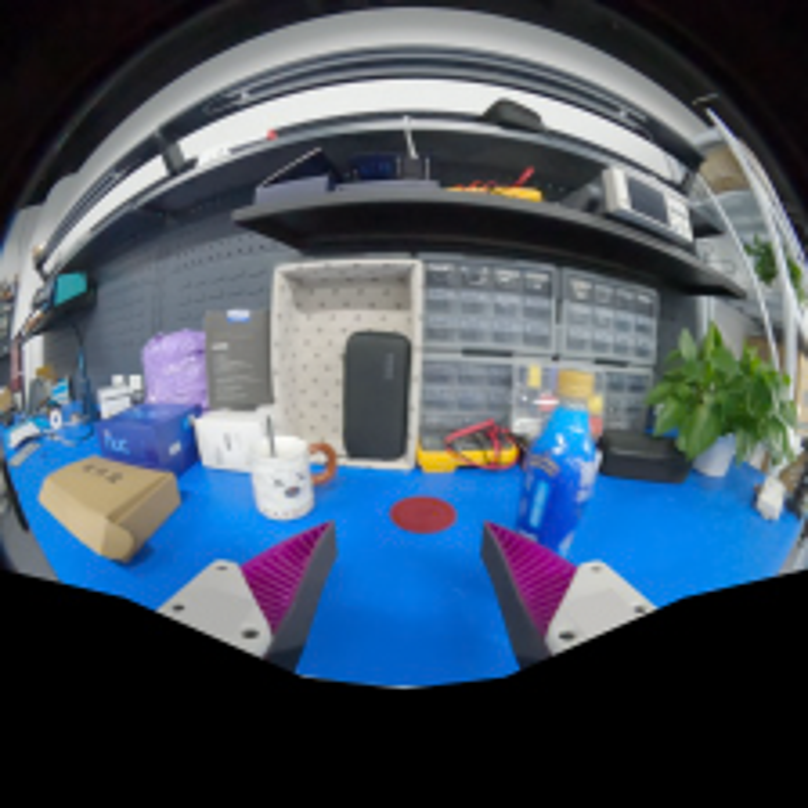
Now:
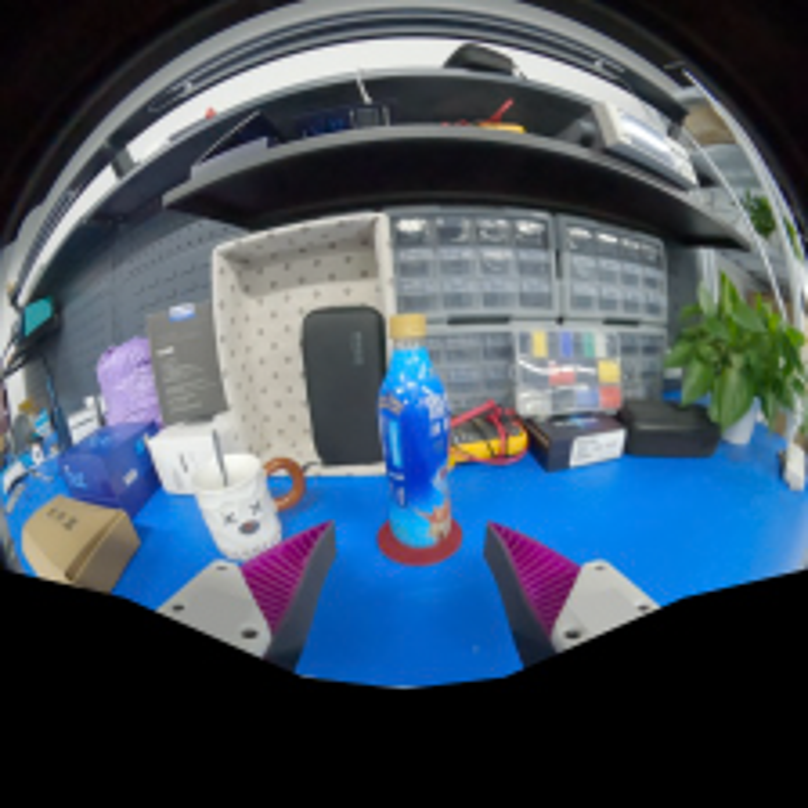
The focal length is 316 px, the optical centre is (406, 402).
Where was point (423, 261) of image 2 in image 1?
[447, 300]
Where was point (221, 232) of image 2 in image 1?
[271, 247]
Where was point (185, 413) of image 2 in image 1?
[231, 401]
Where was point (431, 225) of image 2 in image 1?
[456, 270]
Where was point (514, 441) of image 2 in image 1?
[506, 454]
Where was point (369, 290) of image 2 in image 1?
[402, 320]
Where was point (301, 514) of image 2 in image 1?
[328, 491]
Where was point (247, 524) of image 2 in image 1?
[291, 489]
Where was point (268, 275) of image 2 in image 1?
[318, 296]
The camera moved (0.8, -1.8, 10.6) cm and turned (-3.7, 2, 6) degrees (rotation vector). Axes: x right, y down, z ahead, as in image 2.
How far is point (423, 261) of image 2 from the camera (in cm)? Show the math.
Same point in image 1: (447, 300)
Lens distortion: too large to triangulate
Estimated depth ≈ 43.5 cm
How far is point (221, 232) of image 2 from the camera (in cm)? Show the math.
Same point in image 1: (271, 247)
Lens distortion: too large to triangulate
Estimated depth ≈ 54.5 cm
